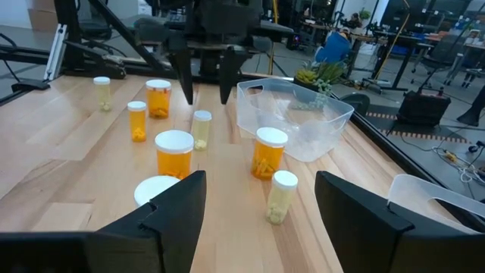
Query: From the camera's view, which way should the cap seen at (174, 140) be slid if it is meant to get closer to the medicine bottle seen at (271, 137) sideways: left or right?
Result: Right.
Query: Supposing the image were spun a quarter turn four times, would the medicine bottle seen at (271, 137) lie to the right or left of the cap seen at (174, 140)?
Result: Right.
